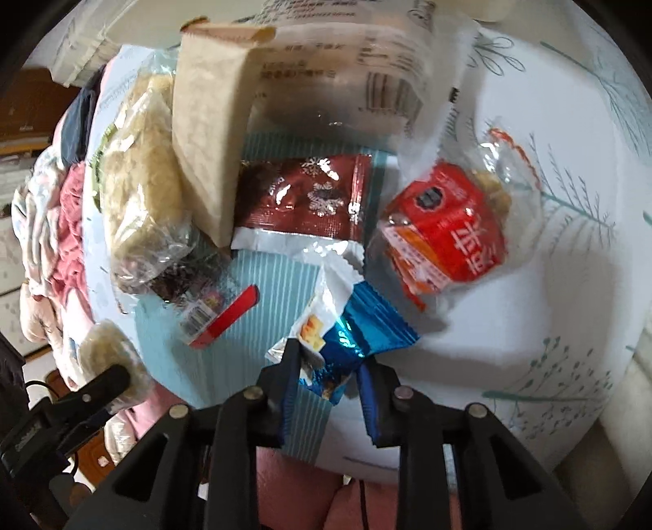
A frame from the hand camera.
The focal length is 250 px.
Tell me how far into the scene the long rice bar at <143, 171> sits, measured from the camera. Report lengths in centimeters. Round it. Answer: 9 centimeters
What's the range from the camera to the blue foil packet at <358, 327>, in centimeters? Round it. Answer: 10 centimeters
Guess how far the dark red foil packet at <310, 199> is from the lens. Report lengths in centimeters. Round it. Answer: 10 centimeters
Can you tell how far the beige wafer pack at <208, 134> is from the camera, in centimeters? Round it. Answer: 8 centimeters
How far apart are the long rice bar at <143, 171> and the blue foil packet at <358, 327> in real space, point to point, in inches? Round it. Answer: 5 inches
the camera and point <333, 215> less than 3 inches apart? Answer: No
